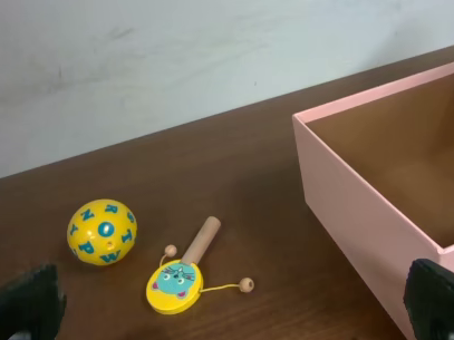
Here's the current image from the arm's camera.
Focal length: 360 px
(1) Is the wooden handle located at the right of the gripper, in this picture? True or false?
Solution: False.
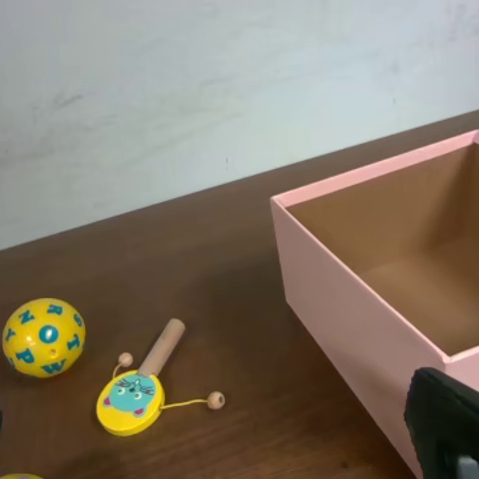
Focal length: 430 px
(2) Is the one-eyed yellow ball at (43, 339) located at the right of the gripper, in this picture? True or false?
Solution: False.
